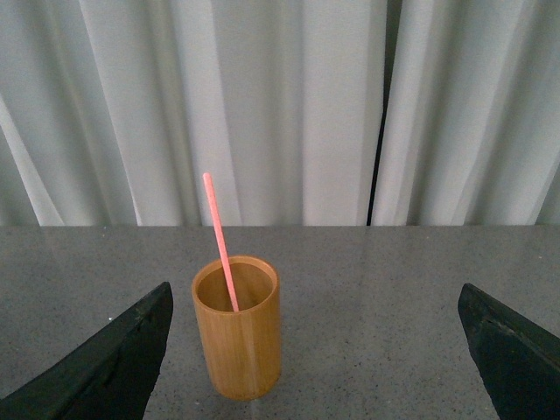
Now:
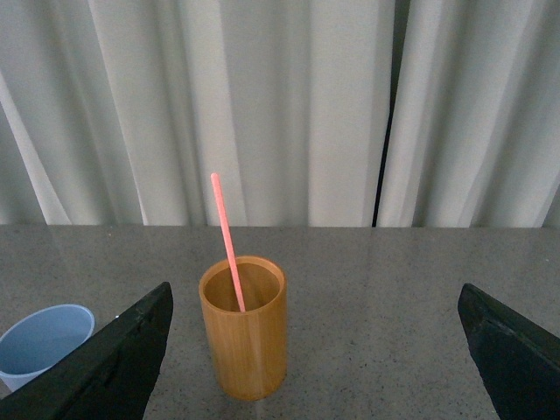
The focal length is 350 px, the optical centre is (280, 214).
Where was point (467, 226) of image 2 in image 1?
[461, 224]
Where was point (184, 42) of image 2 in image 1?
[176, 42]
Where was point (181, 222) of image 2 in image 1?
[176, 223]
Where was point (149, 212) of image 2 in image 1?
[143, 212]
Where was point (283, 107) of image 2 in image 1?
[277, 106]
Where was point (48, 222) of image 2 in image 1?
[41, 224]
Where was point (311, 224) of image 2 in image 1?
[305, 223]
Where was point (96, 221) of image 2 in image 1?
[90, 222]
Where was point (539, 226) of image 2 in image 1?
[532, 223]
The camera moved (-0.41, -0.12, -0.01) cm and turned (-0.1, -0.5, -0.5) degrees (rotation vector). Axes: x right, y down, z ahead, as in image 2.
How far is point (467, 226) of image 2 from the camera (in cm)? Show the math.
Same point in image 1: (461, 224)
Lens distortion: small
Corrected for the turn = (461, 224) rotated by (0.1, 0.5, 0.5) degrees = (465, 225)
Shift in x = 465 - 467 = -2 px, too small to triangulate
Depth by eye ≈ 64.2 cm
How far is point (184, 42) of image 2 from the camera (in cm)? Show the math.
Same point in image 1: (176, 42)
Lens distortion: small
Corrected for the turn = (176, 42) rotated by (0.1, 0.5, 0.5) degrees = (181, 41)
Shift in x = 181 - 184 = -3 px, too small to triangulate
Depth by eye ≈ 51.7 cm
